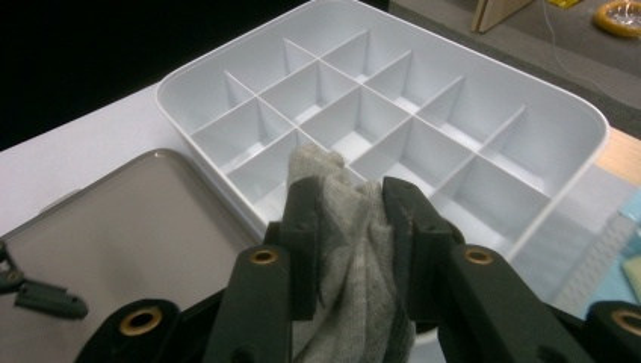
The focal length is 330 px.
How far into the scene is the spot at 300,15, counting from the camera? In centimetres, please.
It's about 36.1 cm away.
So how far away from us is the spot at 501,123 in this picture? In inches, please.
Around 11.9 in.
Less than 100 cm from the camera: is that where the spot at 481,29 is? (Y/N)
N
